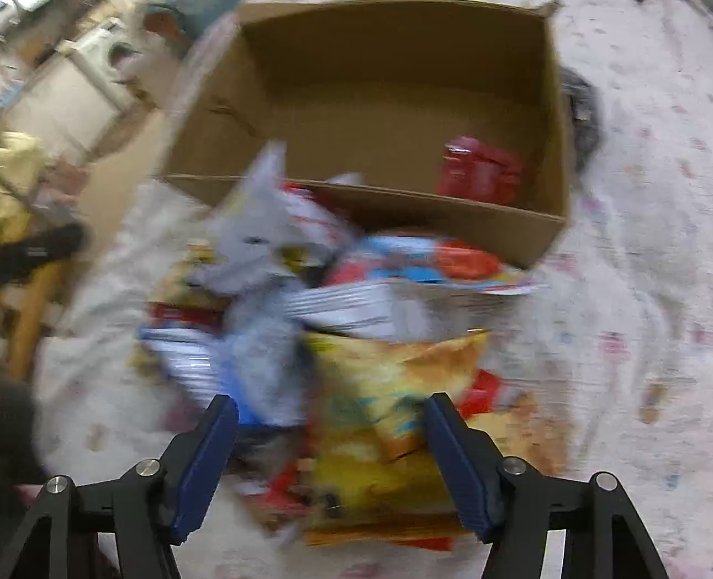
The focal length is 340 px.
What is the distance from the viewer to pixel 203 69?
1.328 feet

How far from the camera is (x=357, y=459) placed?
12.4 cm

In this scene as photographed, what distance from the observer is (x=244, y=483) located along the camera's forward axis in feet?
0.566

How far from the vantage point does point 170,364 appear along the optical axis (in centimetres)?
14.6

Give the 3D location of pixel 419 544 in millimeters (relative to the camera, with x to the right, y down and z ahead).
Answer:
(36, 132, 139)

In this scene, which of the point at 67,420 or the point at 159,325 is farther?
the point at 67,420

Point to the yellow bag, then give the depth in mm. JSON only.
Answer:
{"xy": [389, 387], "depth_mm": 118}

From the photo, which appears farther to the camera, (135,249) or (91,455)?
(135,249)

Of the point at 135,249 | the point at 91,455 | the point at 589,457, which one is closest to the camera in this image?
the point at 589,457

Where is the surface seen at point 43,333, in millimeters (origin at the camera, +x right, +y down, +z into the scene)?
(-1333, 159, 987)

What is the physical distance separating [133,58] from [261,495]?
41.55 inches

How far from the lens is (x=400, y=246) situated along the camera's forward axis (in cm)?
16.7

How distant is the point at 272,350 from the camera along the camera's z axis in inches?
5.82

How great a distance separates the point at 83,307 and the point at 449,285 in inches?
15.65

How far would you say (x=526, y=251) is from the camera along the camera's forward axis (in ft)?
0.634

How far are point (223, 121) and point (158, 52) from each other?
2.201 ft

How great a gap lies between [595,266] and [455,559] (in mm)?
219

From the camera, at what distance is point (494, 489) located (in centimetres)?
6.4
